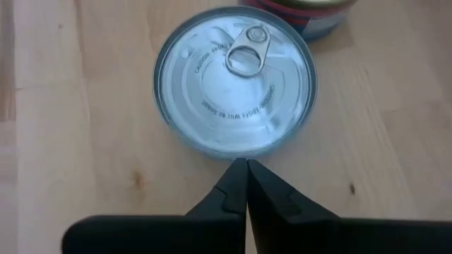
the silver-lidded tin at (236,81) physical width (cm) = 8.4
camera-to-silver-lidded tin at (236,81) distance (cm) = 12.3
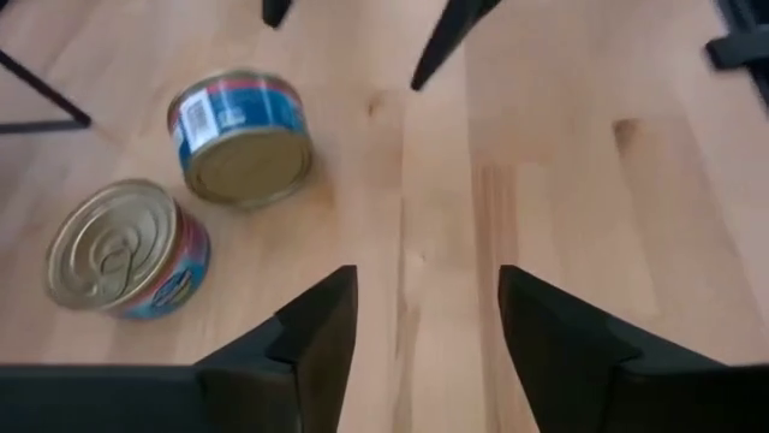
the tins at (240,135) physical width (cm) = 7.4
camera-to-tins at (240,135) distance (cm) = 21.1
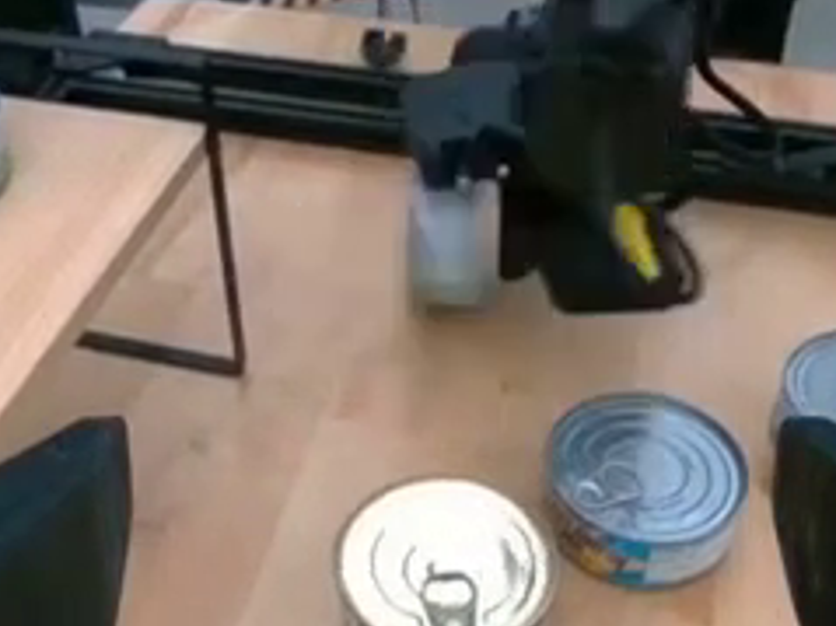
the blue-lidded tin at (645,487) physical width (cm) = 8.4
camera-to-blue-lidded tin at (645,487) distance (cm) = 48.1
